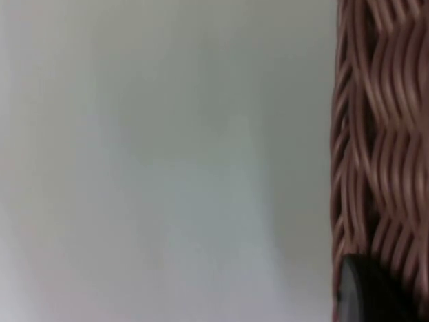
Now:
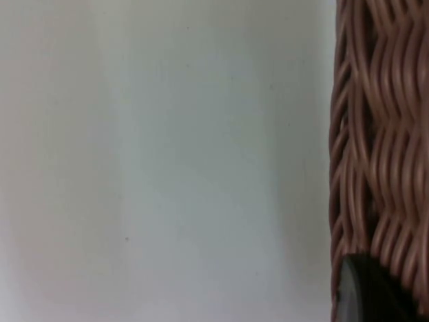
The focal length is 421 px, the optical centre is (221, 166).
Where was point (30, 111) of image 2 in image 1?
out of view
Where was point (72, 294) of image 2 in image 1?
out of view
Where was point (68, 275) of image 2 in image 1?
out of view
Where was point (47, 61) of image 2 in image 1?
out of view
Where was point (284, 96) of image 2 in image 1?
hidden
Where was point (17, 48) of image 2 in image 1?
out of view
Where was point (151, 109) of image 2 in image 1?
out of view
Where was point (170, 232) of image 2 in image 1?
out of view
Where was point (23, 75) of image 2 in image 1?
out of view
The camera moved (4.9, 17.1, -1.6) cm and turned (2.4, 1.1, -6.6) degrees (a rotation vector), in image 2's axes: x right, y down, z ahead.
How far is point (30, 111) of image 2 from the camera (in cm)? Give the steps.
In image 1: out of view, so can't triangulate
Estimated depth ~ 23.4 cm
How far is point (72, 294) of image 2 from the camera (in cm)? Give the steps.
In image 1: out of view, so can't triangulate
Estimated depth ~ 24.7 cm
